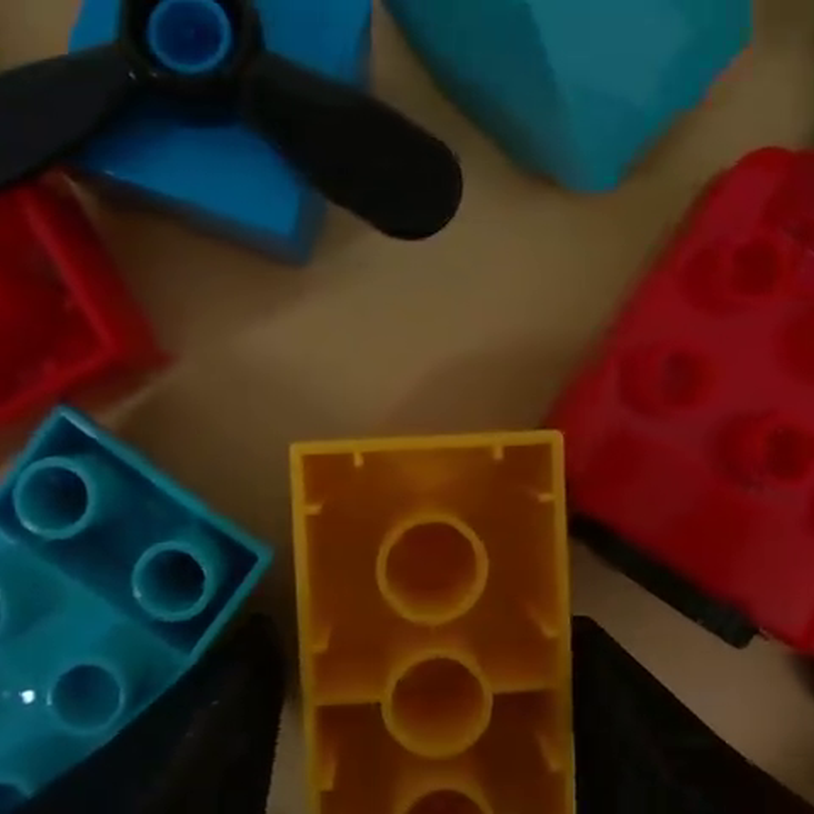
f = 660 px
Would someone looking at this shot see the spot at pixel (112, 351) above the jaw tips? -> Yes.
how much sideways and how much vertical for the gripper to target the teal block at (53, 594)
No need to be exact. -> Left 4 centimeters; up 2 centimeters.
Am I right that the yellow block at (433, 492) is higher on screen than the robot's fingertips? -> Yes.
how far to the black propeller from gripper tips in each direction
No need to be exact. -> Left 1 centimeter; up 7 centimeters; forward 1 centimeter.
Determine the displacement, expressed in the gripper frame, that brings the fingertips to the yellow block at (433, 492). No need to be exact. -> Right 0 centimeters; up 3 centimeters; back 0 centimeters.
